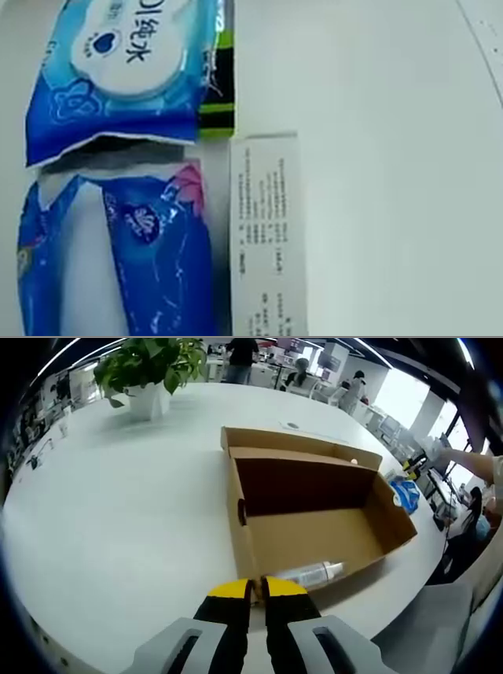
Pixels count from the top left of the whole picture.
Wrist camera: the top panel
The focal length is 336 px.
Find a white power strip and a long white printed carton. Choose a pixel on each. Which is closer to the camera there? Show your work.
White power strip: pixel (497, 74), depth ≈ 25.1 cm
Long white printed carton: pixel (268, 265), depth ≈ 12.2 cm
Compare the depths: 12.2 < 25.1
Closer to the camera: long white printed carton
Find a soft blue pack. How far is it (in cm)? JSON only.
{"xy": [105, 298], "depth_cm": 11.2}
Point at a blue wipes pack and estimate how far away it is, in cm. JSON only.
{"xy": [131, 43], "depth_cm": 16.3}
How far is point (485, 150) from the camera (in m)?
0.224
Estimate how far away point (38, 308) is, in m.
0.105
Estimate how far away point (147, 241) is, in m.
0.125
